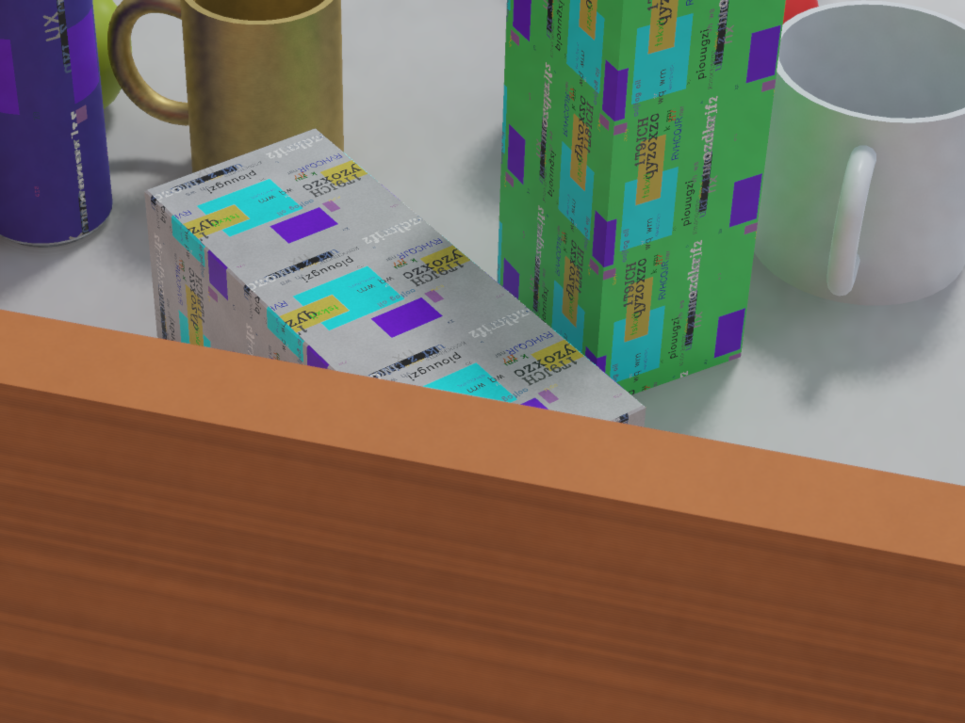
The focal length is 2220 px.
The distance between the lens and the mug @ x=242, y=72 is 89.0 cm.
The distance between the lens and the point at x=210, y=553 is 41.5 cm.
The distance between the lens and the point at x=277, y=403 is 39.8 cm.
